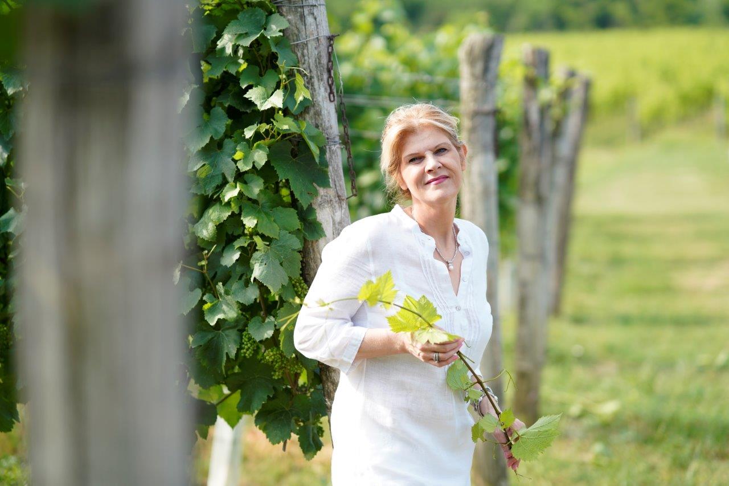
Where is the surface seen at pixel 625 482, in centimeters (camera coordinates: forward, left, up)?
(429, -143, -132)

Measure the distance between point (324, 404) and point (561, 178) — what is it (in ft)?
17.2

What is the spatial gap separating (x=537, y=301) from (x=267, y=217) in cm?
362

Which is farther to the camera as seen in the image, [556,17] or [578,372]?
[556,17]

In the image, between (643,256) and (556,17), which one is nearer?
(643,256)

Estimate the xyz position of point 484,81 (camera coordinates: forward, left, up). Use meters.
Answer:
(4.02, -0.62, 0.83)

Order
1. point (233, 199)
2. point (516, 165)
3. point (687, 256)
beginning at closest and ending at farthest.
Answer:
point (233, 199) < point (516, 165) < point (687, 256)

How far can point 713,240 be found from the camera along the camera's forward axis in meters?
14.8

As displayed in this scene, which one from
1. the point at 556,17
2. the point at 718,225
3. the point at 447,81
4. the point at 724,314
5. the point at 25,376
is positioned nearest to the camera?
the point at 25,376

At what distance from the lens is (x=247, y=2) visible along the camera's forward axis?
240 cm

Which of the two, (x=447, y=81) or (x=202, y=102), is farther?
(x=447, y=81)

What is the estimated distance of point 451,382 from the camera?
205 centimetres

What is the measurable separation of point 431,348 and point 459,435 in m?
0.38

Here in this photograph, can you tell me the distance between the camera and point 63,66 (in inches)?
36.4

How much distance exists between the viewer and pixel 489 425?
84.0 inches

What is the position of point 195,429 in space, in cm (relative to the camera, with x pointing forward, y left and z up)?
(265, 57, -63)

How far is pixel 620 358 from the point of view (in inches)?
281

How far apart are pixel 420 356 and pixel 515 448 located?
509 millimetres

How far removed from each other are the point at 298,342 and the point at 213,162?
0.66 m

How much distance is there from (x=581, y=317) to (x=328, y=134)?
7.26 meters

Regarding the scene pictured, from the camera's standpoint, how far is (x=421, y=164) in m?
2.20

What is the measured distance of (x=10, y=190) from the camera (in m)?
2.67

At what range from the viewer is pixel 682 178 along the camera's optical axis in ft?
73.8
